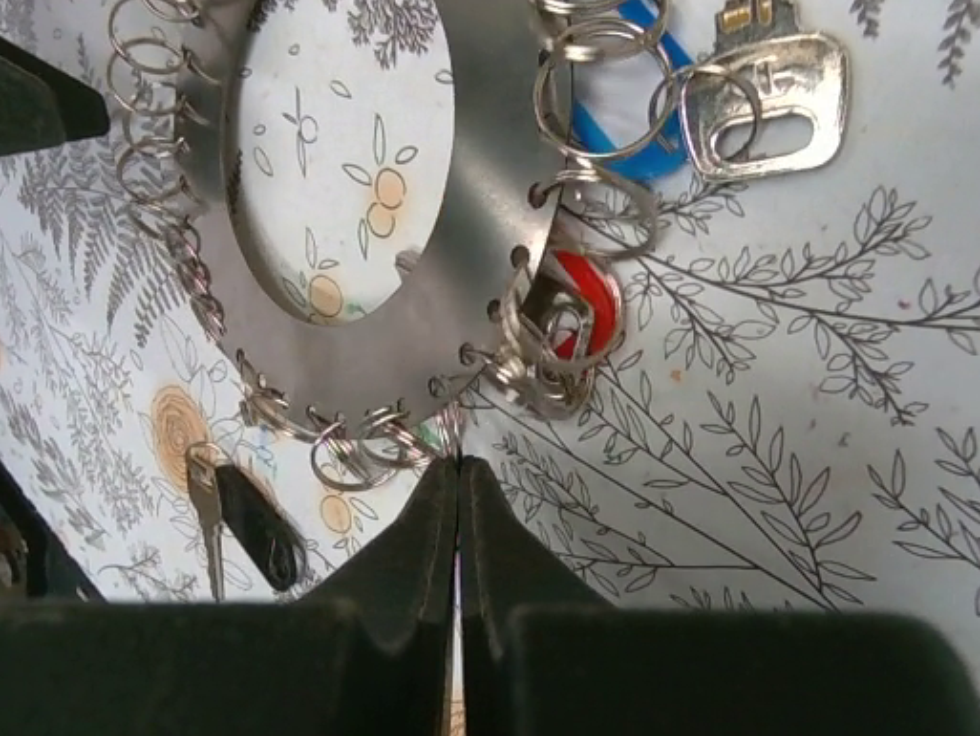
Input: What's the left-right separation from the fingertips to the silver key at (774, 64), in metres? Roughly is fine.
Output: Right: 0.05 m
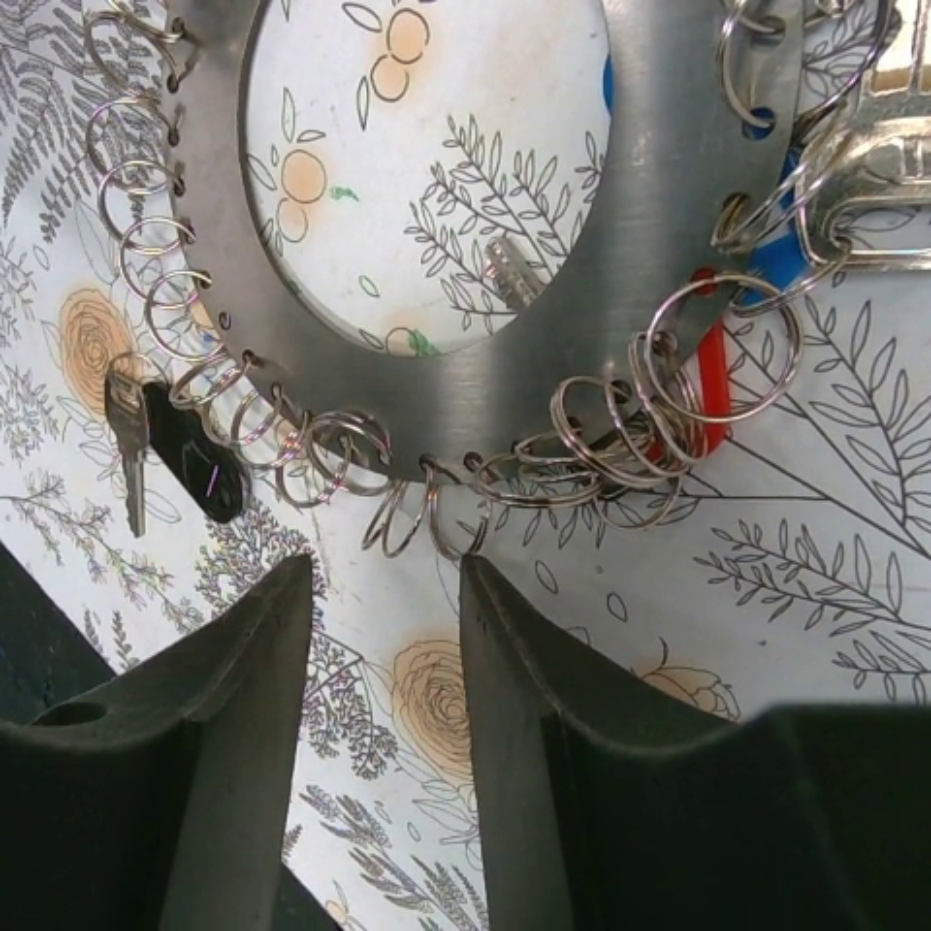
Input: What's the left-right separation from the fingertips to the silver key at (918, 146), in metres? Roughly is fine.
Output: Right: 0.07 m
